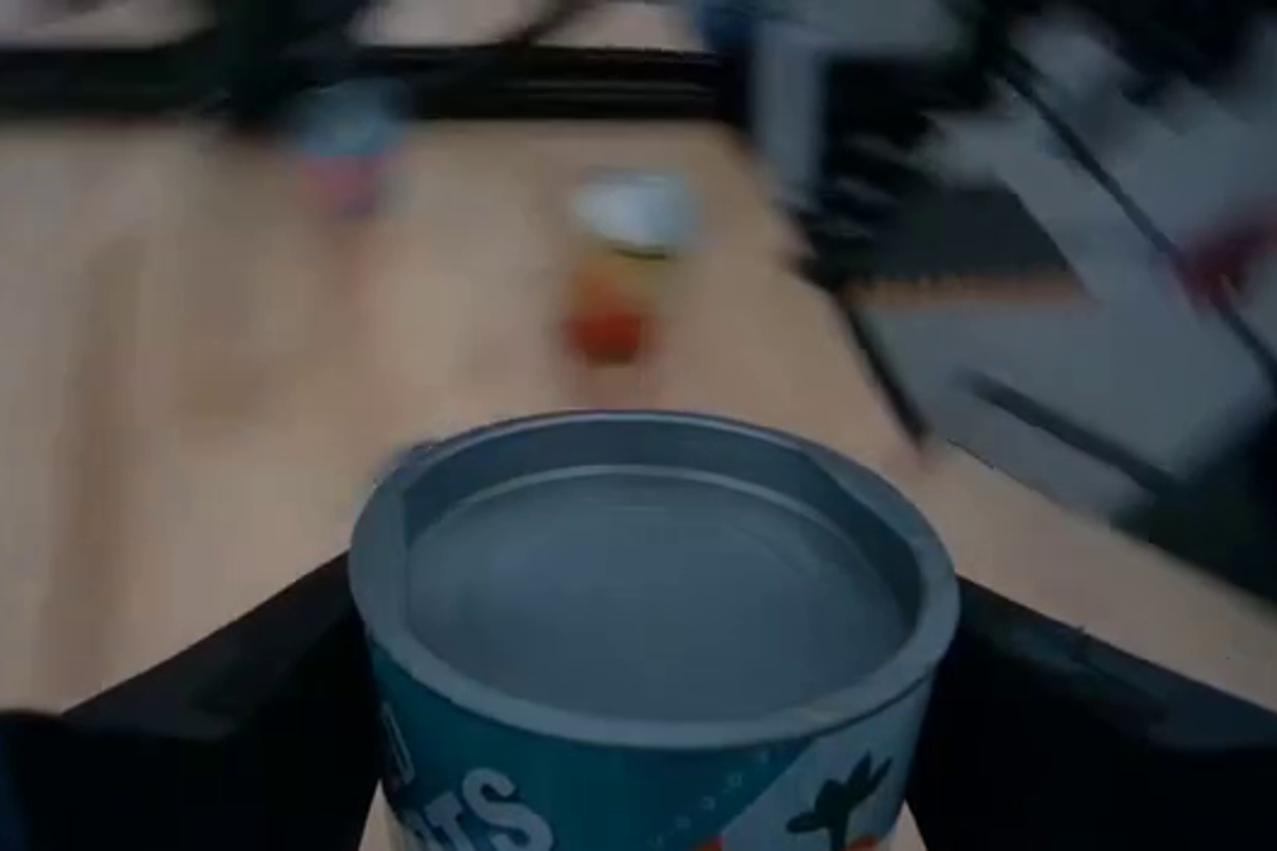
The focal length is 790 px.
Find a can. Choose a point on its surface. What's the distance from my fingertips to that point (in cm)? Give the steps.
Where the fingertips would meet: pixel (644, 581), depth ≈ 11.0 cm
Can: pixel (655, 595), depth ≈ 10.3 cm
Forward = object depth − fingertip depth = 10.3 − 11.0 = -0.7 cm
Right of the fingertips ≈ 0.1 cm
Down from the fingertips ≈ 0.1 cm
Distance = √(forward² + right² + down²) = √((-0.7)² + 0.1² + 0.1²) = 0.7 cm
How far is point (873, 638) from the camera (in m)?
0.093
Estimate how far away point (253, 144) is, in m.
0.551
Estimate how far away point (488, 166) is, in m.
0.578
